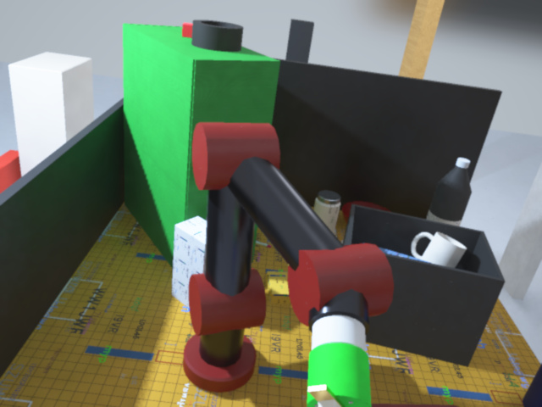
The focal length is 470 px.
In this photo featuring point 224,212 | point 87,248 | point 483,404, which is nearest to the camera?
point 224,212

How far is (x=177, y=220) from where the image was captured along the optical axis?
1.072 metres

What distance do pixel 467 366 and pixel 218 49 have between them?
84.6cm

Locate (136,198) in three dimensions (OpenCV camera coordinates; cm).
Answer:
(-37.1, -1.3, 129.4)

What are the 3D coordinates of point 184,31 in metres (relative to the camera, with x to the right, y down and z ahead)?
(-0.204, -0.403, 1.102)

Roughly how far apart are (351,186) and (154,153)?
0.668 meters

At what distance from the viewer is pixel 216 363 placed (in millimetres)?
838

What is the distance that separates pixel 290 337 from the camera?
987 mm

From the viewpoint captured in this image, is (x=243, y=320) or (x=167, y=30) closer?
(x=243, y=320)

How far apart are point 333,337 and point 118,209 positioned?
37.98 inches

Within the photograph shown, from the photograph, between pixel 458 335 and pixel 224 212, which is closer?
pixel 224 212

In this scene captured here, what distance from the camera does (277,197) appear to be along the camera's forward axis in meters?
0.669

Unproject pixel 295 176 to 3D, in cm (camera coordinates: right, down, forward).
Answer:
(8.0, -8.6, 150.3)

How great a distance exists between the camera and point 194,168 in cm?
75.5

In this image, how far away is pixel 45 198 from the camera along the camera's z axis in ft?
2.899

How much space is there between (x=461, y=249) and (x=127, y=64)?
91.4 cm

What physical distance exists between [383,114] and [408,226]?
1.500ft

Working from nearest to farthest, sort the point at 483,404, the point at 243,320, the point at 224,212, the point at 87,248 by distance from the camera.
the point at 224,212 < the point at 243,320 < the point at 483,404 < the point at 87,248

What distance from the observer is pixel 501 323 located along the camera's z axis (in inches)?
44.24

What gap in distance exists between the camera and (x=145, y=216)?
1.257 metres

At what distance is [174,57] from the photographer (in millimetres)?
948

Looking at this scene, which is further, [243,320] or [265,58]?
[265,58]

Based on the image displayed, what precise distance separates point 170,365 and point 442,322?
541mm
